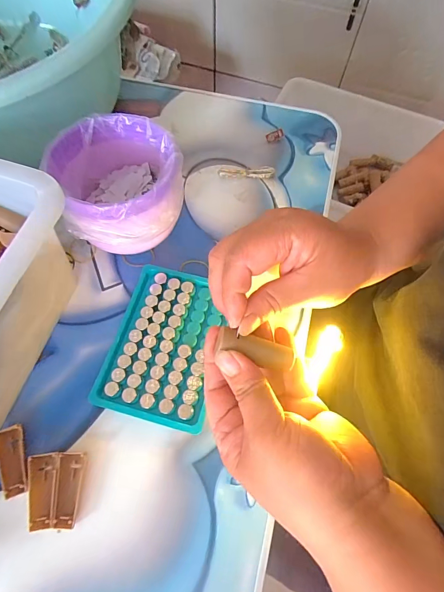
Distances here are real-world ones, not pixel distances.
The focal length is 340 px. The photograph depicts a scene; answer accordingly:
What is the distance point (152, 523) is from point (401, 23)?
3.629 ft

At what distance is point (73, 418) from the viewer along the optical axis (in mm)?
281

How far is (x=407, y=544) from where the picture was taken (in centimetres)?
16.4

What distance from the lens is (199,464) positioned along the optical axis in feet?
0.884

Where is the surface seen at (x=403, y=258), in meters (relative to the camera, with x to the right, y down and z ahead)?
(0.127, -0.026, 0.241)

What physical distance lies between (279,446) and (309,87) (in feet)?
2.418

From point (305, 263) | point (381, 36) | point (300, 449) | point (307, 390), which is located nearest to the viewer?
point (300, 449)

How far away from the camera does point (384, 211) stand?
25.1cm

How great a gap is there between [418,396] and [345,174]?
60.5 centimetres

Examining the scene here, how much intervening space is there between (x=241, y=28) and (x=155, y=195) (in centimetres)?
95.2

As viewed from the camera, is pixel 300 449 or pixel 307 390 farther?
pixel 307 390

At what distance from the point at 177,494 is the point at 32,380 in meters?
0.152

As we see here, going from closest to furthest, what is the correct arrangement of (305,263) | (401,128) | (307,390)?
(305,263) → (307,390) → (401,128)

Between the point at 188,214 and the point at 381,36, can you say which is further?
the point at 381,36

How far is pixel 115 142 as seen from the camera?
326mm

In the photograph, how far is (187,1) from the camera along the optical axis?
924mm

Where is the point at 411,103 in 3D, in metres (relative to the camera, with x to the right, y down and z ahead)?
(0.530, -0.537, 0.959)

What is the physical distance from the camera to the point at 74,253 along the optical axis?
35.0 cm

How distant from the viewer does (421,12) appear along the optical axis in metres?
0.795

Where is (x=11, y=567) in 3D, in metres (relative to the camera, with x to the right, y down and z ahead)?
(-0.146, 0.188, 0.240)

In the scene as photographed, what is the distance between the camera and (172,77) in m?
0.873

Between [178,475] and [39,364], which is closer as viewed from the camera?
[178,475]

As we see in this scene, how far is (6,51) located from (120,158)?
303 mm
